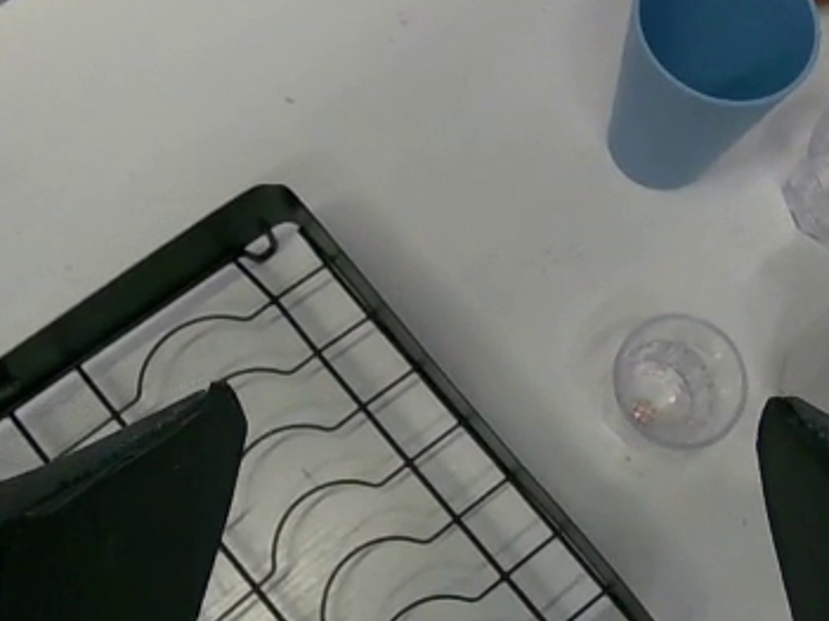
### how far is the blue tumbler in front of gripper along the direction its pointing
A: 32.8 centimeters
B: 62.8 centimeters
A

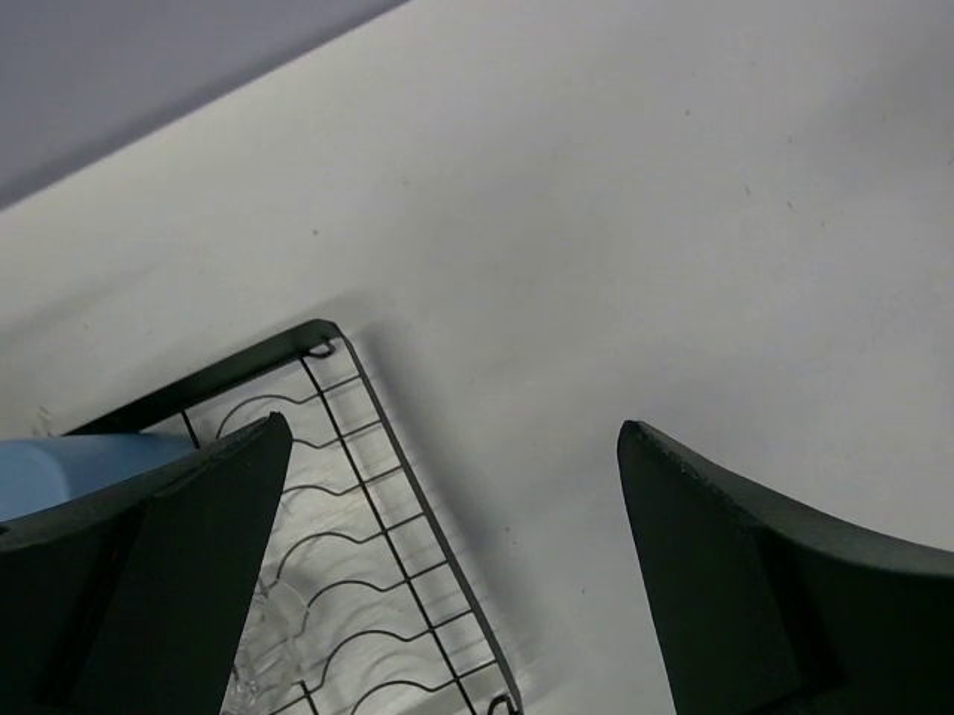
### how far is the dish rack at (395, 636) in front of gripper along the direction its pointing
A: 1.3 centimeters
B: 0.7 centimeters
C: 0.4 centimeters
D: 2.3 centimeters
D

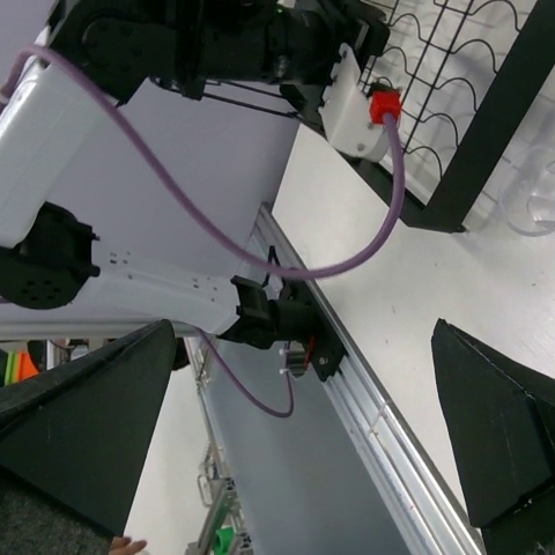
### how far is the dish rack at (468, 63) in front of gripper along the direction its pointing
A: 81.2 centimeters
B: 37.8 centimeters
B

